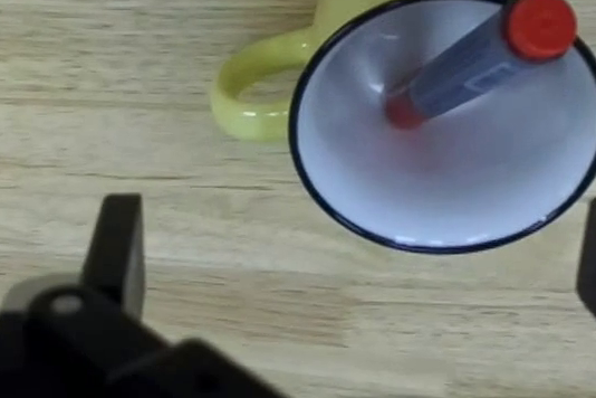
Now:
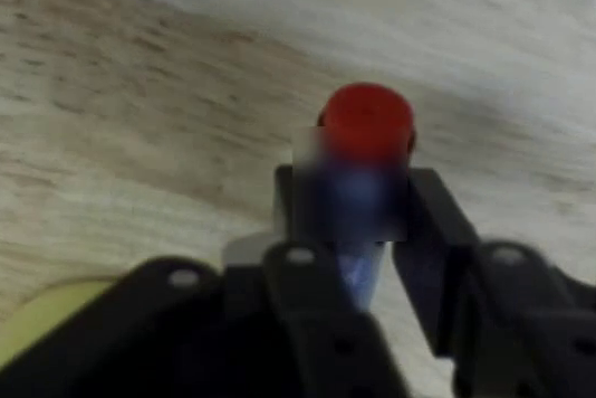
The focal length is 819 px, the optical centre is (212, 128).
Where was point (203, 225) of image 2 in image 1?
out of view
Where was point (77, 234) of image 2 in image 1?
out of view
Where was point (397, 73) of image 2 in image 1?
out of view
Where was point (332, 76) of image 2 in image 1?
out of view
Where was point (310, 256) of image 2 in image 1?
on the gripper
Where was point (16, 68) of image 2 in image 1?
out of view
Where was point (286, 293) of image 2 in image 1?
on the gripper
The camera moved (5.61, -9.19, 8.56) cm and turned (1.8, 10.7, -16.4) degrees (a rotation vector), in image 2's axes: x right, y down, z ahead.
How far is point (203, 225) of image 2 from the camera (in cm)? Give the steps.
Same point in image 1: out of view, so can't triangulate
Estimated depth ≈ 23.2 cm
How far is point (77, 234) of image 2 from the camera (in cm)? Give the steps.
Same point in image 1: out of view, so can't triangulate
Estimated depth ≈ 24.0 cm
